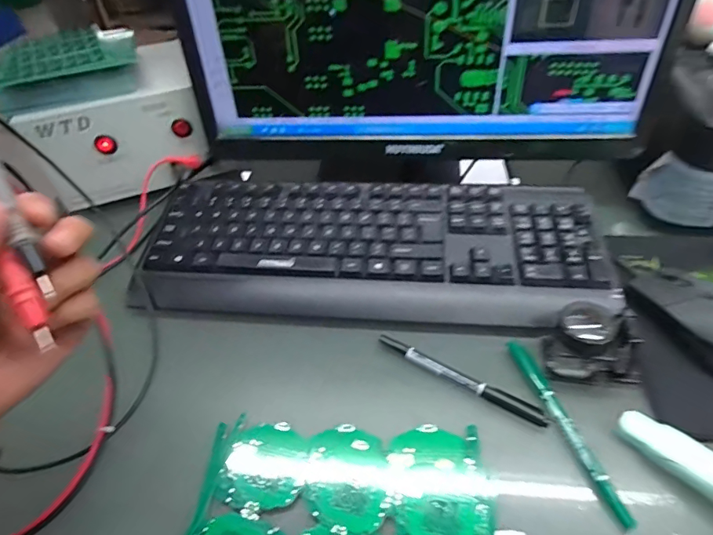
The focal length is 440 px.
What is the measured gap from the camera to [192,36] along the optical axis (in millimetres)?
408

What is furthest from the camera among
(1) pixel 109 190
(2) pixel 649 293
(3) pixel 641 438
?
(1) pixel 109 190

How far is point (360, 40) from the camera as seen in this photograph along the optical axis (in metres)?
0.393

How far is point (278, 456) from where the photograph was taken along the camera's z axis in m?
0.307

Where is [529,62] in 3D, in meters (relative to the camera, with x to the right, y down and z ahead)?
(0.153, -0.182, 0.388)

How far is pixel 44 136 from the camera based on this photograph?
1.476 feet

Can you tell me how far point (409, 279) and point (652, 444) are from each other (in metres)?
0.209

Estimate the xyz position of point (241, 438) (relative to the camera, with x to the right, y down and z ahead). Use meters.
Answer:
(-0.083, 0.124, 0.317)

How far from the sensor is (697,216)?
0.426m

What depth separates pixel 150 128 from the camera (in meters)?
0.480

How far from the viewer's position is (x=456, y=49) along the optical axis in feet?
1.278

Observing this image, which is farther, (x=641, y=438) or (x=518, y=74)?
(x=518, y=74)

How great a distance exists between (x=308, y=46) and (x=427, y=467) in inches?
14.42

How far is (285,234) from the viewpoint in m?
0.426

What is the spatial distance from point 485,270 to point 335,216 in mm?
152

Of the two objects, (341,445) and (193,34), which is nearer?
(341,445)

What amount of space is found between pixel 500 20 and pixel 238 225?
301 mm

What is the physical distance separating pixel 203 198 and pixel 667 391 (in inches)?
18.11

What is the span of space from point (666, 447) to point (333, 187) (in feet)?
1.152

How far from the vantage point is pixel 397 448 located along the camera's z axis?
30.7 centimetres

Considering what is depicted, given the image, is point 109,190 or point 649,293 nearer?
point 649,293

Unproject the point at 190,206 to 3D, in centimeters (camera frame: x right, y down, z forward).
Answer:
(-17.5, -6.4, 46.2)

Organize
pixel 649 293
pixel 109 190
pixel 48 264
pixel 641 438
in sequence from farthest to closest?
pixel 109 190, pixel 649 293, pixel 641 438, pixel 48 264
